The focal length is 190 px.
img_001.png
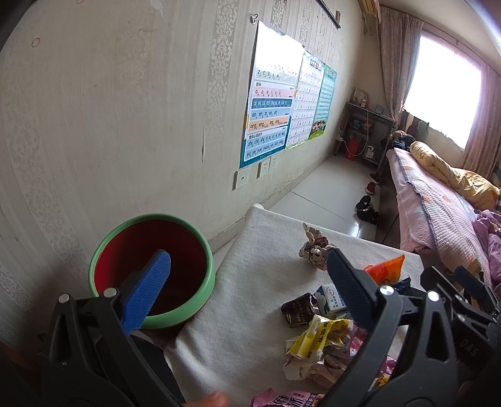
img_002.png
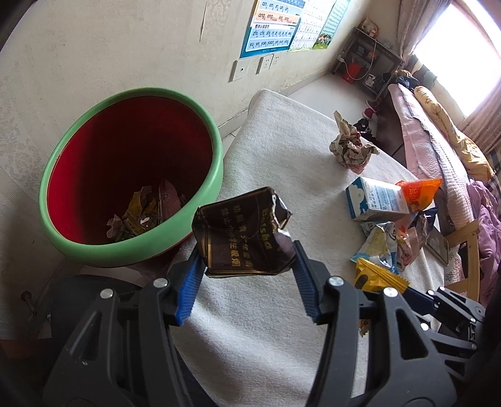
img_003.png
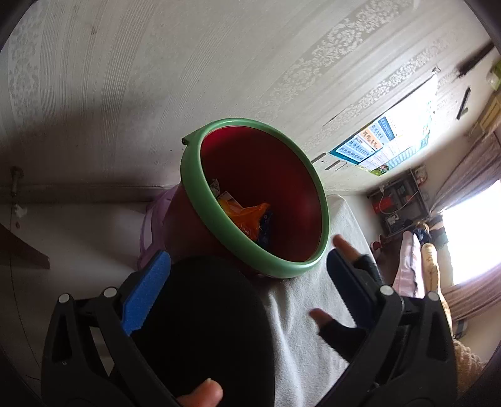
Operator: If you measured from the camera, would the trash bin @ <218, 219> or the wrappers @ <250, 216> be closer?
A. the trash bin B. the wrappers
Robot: A. the trash bin
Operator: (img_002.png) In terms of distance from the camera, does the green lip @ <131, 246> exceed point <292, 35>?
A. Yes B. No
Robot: B. No
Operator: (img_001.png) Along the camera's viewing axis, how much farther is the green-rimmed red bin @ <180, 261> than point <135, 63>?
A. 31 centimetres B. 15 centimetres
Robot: B. 15 centimetres
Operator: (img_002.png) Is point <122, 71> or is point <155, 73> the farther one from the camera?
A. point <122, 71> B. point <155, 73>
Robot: B. point <155, 73>
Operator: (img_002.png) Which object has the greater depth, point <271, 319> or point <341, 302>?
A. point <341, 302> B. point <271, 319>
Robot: B. point <271, 319>
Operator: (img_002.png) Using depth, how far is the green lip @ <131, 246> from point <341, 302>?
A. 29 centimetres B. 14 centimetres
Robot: B. 14 centimetres
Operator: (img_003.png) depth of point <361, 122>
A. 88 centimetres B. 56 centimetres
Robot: B. 56 centimetres
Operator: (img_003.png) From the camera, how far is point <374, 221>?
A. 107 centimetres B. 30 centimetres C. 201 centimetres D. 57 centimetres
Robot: C. 201 centimetres
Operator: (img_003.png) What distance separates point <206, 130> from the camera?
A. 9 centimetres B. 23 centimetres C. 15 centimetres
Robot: B. 23 centimetres
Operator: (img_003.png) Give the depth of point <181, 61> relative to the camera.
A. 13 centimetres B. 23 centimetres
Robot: B. 23 centimetres
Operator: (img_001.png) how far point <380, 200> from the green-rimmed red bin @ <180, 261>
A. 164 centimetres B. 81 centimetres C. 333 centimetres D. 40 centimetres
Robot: A. 164 centimetres
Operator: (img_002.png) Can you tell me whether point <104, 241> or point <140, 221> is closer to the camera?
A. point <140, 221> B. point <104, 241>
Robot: B. point <104, 241>
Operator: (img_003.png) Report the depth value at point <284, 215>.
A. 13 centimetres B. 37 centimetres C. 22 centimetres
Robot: B. 37 centimetres
